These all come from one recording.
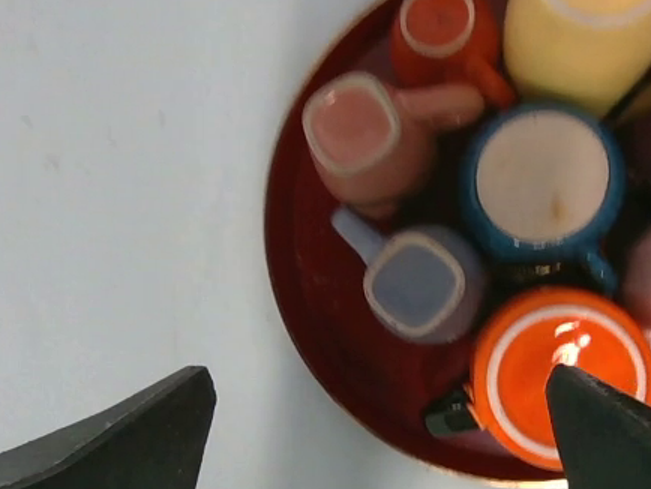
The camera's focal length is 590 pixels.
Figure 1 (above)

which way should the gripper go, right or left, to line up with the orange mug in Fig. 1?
Right

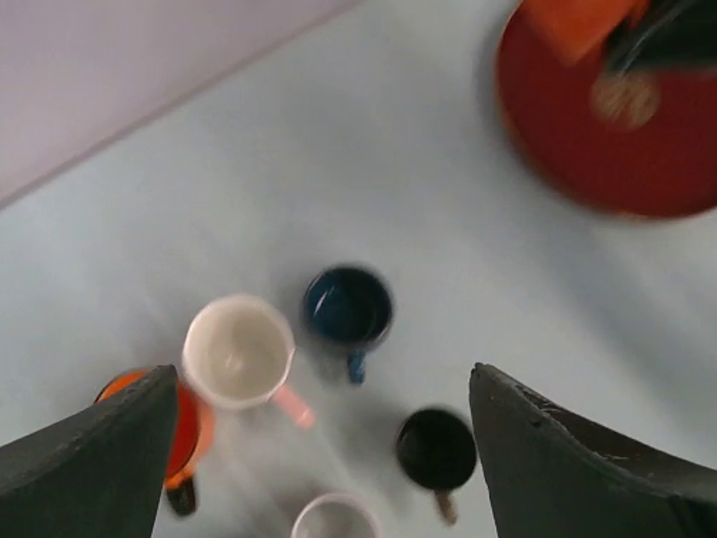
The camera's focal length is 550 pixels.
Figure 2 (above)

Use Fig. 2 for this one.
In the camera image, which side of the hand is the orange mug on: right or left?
Left

